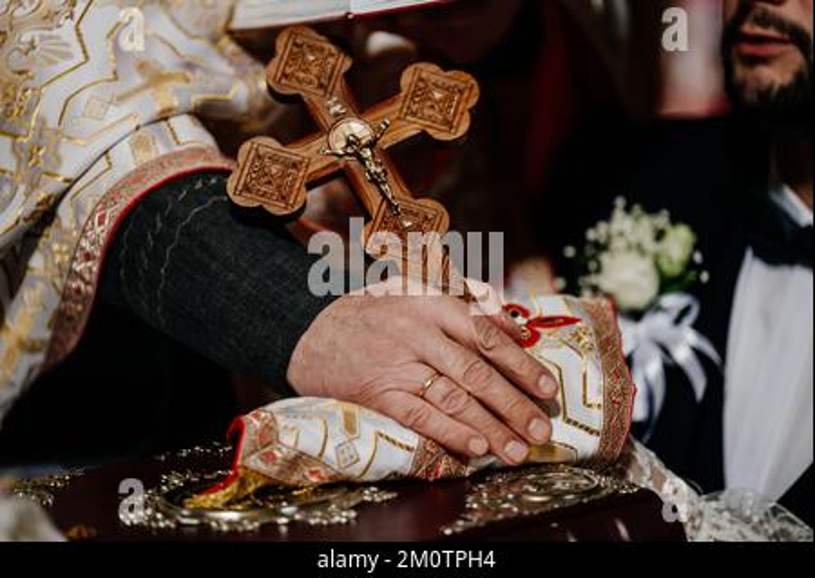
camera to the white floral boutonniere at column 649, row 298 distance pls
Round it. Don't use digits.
Five feet
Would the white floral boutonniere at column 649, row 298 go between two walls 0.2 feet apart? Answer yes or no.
No
